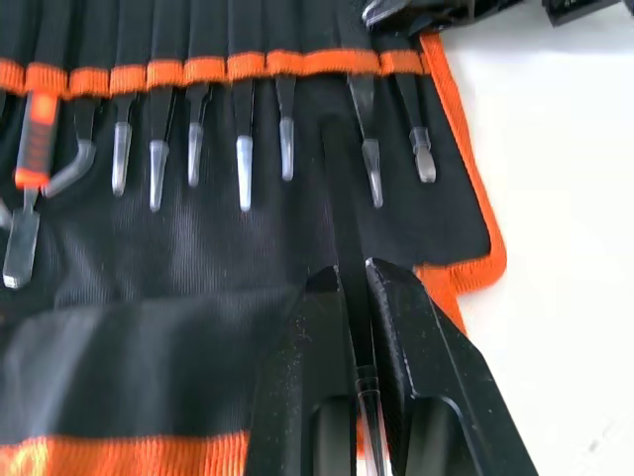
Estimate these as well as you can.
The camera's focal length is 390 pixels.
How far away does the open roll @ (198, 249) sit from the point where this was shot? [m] 0.123m
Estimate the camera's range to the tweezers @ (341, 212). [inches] 4.7in
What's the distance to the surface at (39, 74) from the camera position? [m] 0.138m
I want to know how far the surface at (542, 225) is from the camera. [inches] 5.4in
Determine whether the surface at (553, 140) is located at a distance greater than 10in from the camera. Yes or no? No
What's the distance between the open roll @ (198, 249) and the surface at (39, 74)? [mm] 88mm
